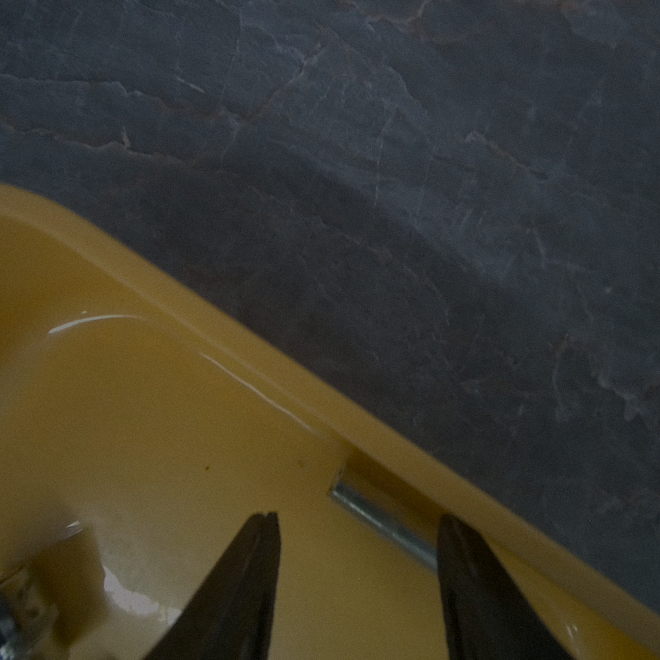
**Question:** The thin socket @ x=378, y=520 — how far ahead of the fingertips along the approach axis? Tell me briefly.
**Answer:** Something like 2.2 centimetres.

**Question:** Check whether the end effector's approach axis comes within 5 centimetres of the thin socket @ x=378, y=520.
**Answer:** Yes.

